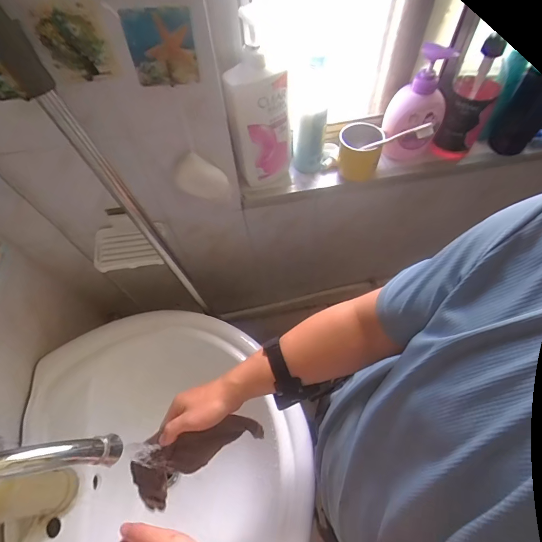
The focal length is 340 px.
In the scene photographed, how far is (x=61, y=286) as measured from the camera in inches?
30.83

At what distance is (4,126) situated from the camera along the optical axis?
1.474 feet

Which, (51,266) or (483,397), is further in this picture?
(51,266)

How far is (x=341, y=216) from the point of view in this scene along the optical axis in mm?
752

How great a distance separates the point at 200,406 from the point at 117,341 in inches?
11.16

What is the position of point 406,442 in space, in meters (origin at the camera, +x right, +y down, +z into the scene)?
(0.120, 0.151, 0.301)

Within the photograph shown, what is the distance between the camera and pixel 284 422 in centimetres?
62.1

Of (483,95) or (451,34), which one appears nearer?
(483,95)

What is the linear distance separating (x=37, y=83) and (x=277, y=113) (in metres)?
0.329

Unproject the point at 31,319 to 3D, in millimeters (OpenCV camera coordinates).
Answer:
(-464, 93, 660)

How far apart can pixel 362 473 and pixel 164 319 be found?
471mm

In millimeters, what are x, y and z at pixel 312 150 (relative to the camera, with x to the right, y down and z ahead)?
(77, -223, 630)

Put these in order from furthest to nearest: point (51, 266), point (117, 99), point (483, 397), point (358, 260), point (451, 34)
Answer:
point (358, 260) → point (51, 266) → point (451, 34) → point (117, 99) → point (483, 397)

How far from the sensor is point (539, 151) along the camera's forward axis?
0.680 meters

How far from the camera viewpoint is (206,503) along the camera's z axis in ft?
2.081

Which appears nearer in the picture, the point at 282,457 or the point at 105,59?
the point at 105,59

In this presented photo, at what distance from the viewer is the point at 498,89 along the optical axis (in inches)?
22.95

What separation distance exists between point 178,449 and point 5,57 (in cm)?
49.9

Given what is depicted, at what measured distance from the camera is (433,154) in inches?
27.37

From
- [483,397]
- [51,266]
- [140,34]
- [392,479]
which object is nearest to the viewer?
[483,397]

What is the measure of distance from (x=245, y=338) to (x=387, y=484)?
428mm

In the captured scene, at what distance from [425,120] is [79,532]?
915 mm

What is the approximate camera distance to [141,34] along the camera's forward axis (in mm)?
395
